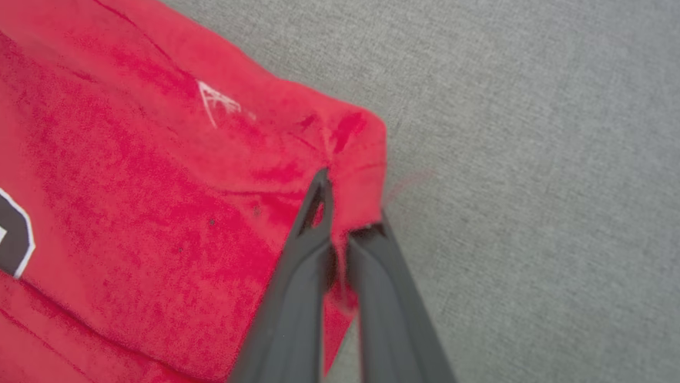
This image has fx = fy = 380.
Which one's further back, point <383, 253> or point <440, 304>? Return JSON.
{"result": "point <440, 304>"}
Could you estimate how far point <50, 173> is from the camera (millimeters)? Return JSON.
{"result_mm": 177}
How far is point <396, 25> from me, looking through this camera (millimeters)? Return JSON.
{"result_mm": 190}
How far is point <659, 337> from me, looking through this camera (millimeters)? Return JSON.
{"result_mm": 171}
